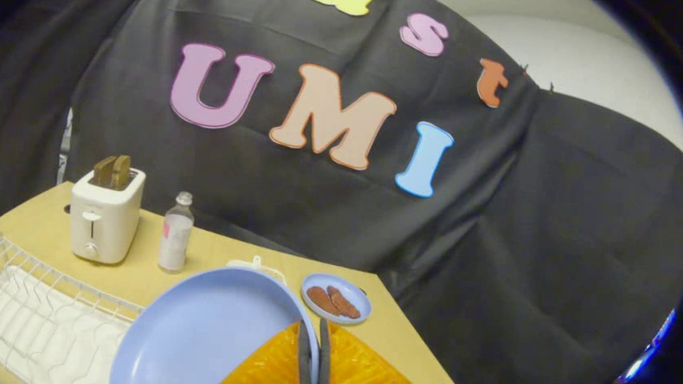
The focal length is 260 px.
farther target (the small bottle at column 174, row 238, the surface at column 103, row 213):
the small bottle at column 174, row 238
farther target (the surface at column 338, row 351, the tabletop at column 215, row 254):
the tabletop at column 215, row 254
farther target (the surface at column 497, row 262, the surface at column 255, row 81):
the surface at column 497, row 262
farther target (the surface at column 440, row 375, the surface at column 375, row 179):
the surface at column 375, row 179
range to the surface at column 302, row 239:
87.7 cm
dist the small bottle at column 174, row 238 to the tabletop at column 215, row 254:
17.8 cm
